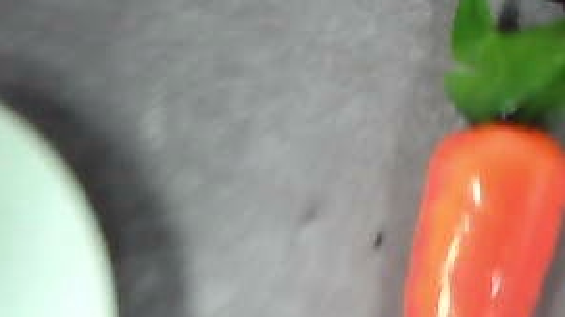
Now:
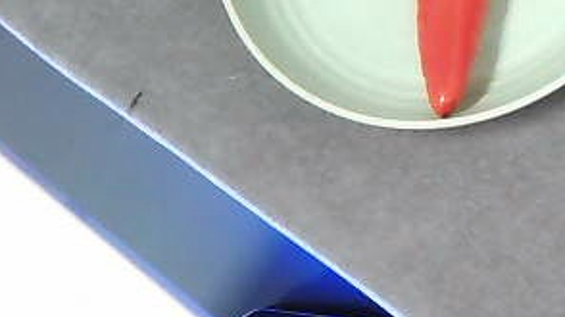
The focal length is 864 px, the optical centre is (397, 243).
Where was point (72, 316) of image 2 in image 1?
out of view
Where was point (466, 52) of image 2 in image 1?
out of view
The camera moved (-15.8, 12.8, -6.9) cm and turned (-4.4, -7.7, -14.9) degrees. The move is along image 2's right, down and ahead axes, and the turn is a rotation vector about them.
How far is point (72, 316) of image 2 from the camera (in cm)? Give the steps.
Same point in image 1: out of view, so can't triangulate
Estimated depth ~ 38.8 cm
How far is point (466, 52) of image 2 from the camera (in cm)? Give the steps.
Same point in image 1: out of view, so can't triangulate
Estimated depth ~ 33.9 cm
